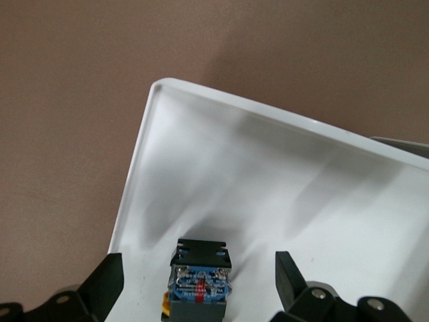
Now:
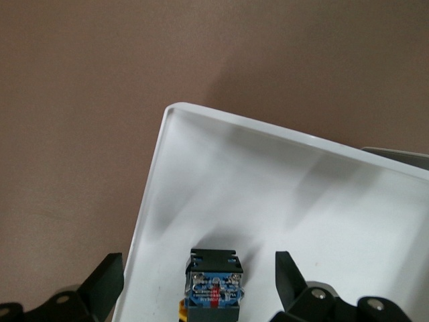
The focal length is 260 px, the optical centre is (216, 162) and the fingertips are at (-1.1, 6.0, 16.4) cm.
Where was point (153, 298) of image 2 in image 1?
[138, 288]
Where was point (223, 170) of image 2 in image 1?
[217, 157]
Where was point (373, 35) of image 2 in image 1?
[390, 13]
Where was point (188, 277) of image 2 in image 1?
[172, 270]
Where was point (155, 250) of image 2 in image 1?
[140, 239]
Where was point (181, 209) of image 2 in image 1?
[170, 197]
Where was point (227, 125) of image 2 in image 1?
[222, 105]
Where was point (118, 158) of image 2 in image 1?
[108, 139]
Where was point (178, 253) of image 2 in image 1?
[164, 243]
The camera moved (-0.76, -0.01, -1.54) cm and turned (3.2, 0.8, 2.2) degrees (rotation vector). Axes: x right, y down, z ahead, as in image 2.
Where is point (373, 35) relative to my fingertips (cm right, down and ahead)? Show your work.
In image 1: (390, 13)
Lens distortion: small
Without the rotation = (390, 13) rotated by (-3.2, -0.8, -2.2) degrees = (374, 27)
Shift in y = 27 − 35 = -8 px, too small to triangulate
Depth ≈ 24.6 cm
Right of the camera ≈ 15.0 cm
Down from the camera ≈ -12.1 cm
Offset = (right, down, depth) − fingertips = (15.0, -12.1, 24.6) − (-1.1, 6.0, 16.4) = (16.1, -18.1, 8.2) cm
Would the fingertips close on that exact spot? no
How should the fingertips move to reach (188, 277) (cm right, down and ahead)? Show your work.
In image 1: (172, 270)
Lens distortion: small
Without the rotation = (172, 270) rotated by (-3.2, -0.8, -2.2) degrees = (172, 289)
Shift in x = 172 − 188 = -16 px
Pixels from centre = 172 − 216 = -44 px
Depth = (focal length × move right − pixels from centre × move ahead) / shift = (260 × (-0.76) − (-44) × (-1.54)) / (-16) = (-197.6 − 67.76) / (-16) = -265.36 / (-16) = 16.6 cm
Right of the camera = (x − centre x) × depth / focal length = (188 − 216) × 16.6 / 260 = -1.8 cm
Down from the camera = (y − centre y) × depth / focal length = (277 − 162) × 16.6 / 260 = 7.3 cm
Offset = (right, down, depth) − fingertips = (-1.8, 7.3, 16.6) − (-1.1, 6.0, 16.4) = (-0.7, 1.3, 0.2) cm
Would the fingertips close on that exact spot? maybe
